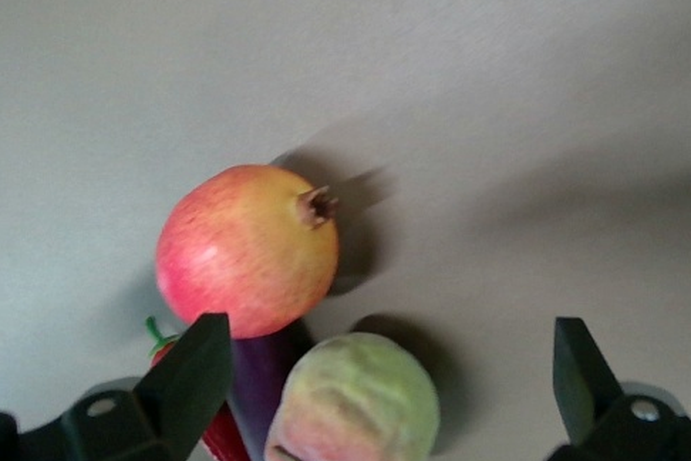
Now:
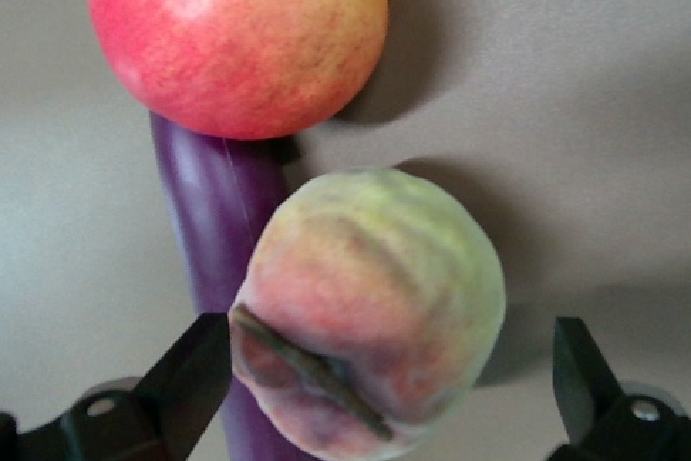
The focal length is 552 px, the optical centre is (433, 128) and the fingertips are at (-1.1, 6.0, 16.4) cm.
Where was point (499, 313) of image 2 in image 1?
[434, 428]
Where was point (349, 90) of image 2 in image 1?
[319, 298]
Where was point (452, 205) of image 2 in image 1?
[399, 361]
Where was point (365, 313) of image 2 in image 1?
[351, 451]
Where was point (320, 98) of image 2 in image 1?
[301, 311]
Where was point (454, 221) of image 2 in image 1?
[400, 377]
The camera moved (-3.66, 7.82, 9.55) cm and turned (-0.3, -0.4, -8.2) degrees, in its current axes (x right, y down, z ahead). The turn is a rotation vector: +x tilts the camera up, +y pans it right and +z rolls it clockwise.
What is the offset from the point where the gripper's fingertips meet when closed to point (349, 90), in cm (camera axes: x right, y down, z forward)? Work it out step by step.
In image 1: (319, 298)
Lens distortion: small
Without the rotation = (319, 298) rotated by (0.3, 0.4, 8.2) degrees = (300, 277)
Parallax in y = 277 - 90 = 187 px
Pixels from centre = 277 - 128 = 149 px
Depth = (focal length · move down - pixels from centre · move ahead) / parallax = (552 · 7.82 - 149 · 9.55) / 187 = (4316.64 - 1422.95) / 187 = 2893.69 / 187 = 15.5 cm
Right of the camera = (x - centre x) · depth / focal length = (349 - 433) · 15.5 / 552 = -2.4 cm
Down from the camera = (y - centre y) · depth / focal length = (90 - 128) · 15.5 / 552 = -1.1 cm
Offset = (right, down, depth) - fingertips = (-2.4, -1.1, 15.5) - (-1.1, 6.0, 16.4) = (-1.3, -7.1, -0.9) cm
Between the fingers? no
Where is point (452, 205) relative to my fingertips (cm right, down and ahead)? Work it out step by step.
In image 1: (399, 361)
Lens distortion: small
Without the rotation = (399, 361) rotated by (0.3, 0.4, 8.2) degrees = (370, 351)
Parallax in y = 351 - 205 = 146 px
Pixels from centre = 351 - 128 = 223 px
Depth = (focal length · move down - pixels from centre · move ahead) / parallax = (552 · 7.82 - 223 · 9.55) / 146 = (4316.64 - 2129.65) / 146 = 2186.99 / 146 = 15.0 cm
Right of the camera = (x - centre x) · depth / focal length = (452 - 433) · 15.0 / 552 = 0.5 cm
Down from the camera = (y - centre y) · depth / focal length = (205 - 128) · 15.0 / 552 = 2.1 cm
Offset = (right, down, depth) - fingertips = (0.5, 2.1, 15.0) - (-1.1, 6.0, 16.4) = (1.6, -3.9, -1.4) cm
Between the fingers? no
